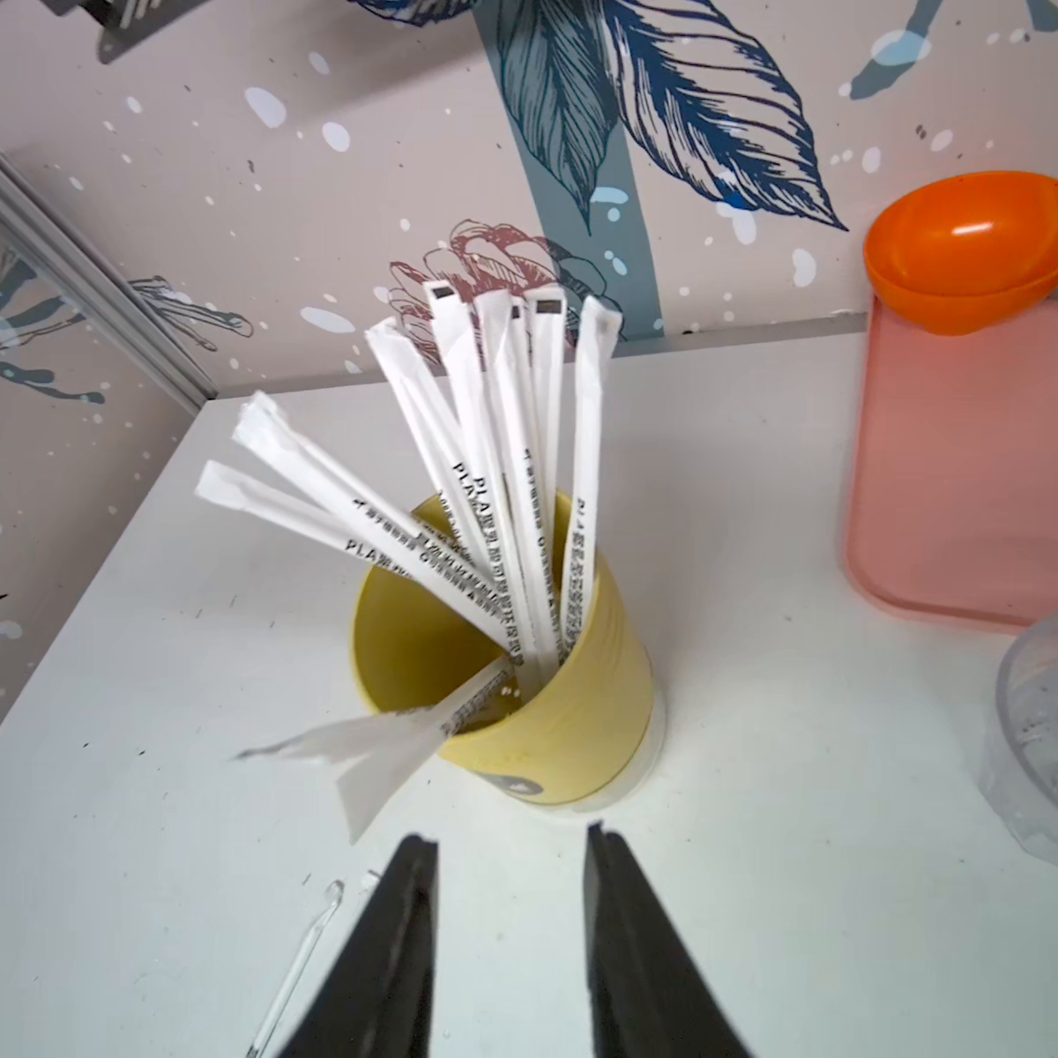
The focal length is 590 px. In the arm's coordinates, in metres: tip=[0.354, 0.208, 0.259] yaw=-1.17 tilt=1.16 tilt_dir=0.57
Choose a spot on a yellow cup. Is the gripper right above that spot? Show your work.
Yellow cup: at (562, 747)
Going straight down, the gripper lands at: (699, 968)
Offset right in the picture ≈ -0.029 m
Offset up in the picture ≈ 0.063 m
Picture right, in the arm's axes = (cos(yaw), sin(yaw)) = (cos(-1.17), sin(-1.17)) = (0.390, -0.921)
Picture up, in the arm's axes = (-sin(yaw), cos(yaw)) = (0.921, 0.390)
Move = offset right · picture right + offset up · picture up = -0.029 · (0.390, -0.921) + 0.063 · (0.921, 0.390) = (0.047, 0.051) m
Target = tip + move = (0.354, 0.208) + (0.047, 0.051) = (0.401, 0.259) m
Length of the move = √(0.047² + 0.051²) = 0.069 m
Lined up (within 0.02 m)? 0.069 ≥ 0.02, so no
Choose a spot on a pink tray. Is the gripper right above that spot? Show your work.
Pink tray: at (968, 504)
Going straight down, the gripper lands at: (699, 968)
Offset right in the picture ≈ 0.188 m
Offset up in the picture ≈ 0.200 m
Picture right, in the arm's axes = (cos(yaw), sin(yaw)) = (cos(-1.17), sin(-1.17)) = (0.390, -0.921)
Picture up, in the arm's axes = (-sin(yaw), cos(yaw)) = (0.921, 0.390)
Move = offset right · picture right + offset up · picture up = 0.188 · (0.390, -0.921) + 0.200 · (0.921, 0.390) = (0.258, -0.095) m
Target = tip + move = (0.354, 0.208) + (0.258, -0.095) = (0.612, 0.113) m
Length of the move = √(0.258² + (-0.095)²) = 0.275 m
Lined up (within 0.02 m)? 0.275 ≥ 0.02, so no
